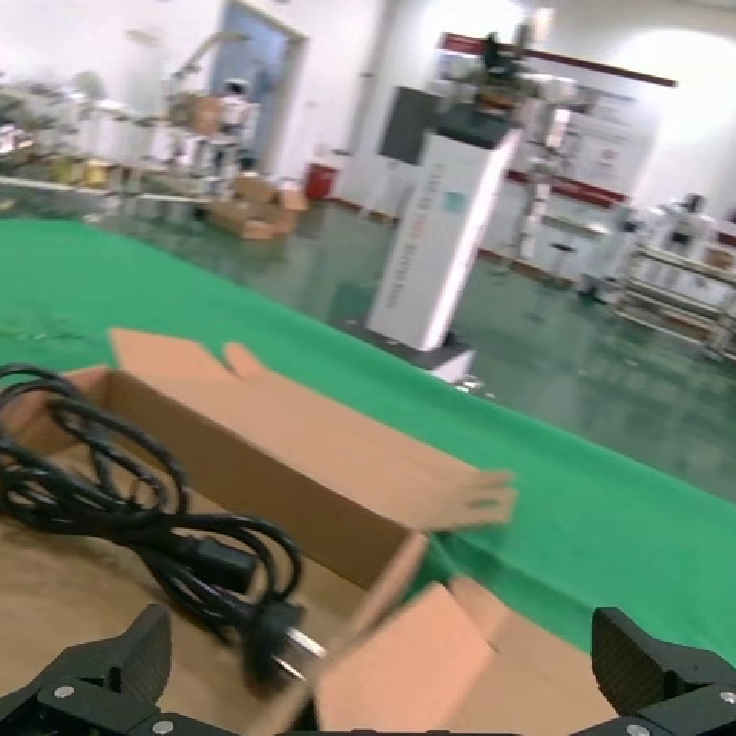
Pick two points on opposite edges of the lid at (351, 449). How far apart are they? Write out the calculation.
Actual size ≈ 30.9 cm
Edges: (113, 334), (502, 522)
Size in pixels = sqrt((502 - 113)^2 + (522 - 334)^2) = 432 px
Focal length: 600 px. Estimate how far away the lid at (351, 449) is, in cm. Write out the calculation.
Distance from the camera = focal length * actual size / size in pixels = 600 * 30.9 / 432 = 42.9 cm
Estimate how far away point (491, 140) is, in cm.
223.9
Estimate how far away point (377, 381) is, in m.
0.689
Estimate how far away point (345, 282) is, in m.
4.393
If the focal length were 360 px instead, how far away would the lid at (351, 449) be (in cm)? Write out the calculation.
Distance from the camera = focal length * actual size / size in pixels = 360 * 30.9 / 432 = 25.8 cm
